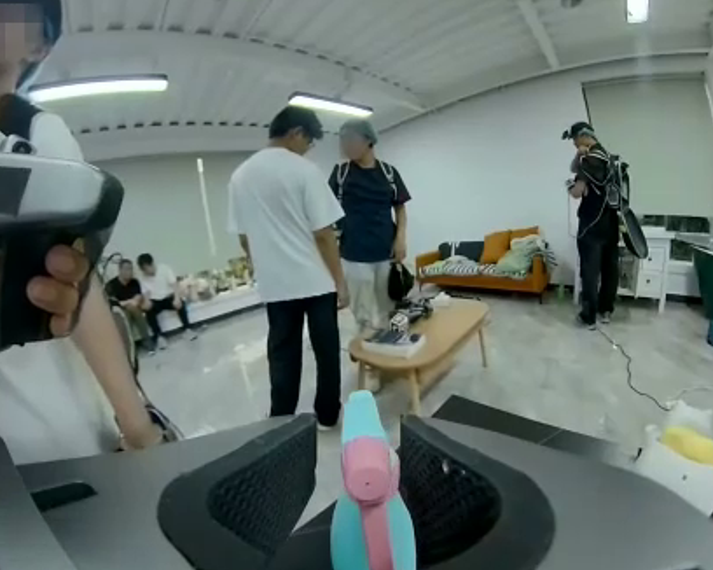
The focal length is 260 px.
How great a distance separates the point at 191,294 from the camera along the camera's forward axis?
3235mm

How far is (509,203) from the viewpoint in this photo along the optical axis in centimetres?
301.9

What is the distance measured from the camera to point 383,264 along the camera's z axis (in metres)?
1.467

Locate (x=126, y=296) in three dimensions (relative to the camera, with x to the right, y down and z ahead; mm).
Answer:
(-2739, 126, 2559)

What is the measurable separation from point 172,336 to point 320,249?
2.993 metres

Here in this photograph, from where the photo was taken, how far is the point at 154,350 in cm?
254.3

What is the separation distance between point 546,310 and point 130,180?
203.33 inches

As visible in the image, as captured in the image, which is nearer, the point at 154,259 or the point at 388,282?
the point at 388,282

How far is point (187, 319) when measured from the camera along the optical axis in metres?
2.949

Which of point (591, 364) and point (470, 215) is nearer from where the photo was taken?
point (591, 364)

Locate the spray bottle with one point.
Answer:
(371, 542)

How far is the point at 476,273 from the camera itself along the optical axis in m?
2.946

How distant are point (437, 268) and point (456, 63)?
2.485m

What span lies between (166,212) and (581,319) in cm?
494.4

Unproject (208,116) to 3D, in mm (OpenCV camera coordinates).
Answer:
(-1907, -2198, 2832)

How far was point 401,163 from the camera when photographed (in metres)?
4.013

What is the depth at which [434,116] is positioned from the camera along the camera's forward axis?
3.406 metres

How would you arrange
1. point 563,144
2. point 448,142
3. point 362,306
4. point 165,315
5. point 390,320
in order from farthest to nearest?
point 448,142
point 165,315
point 563,144
point 362,306
point 390,320
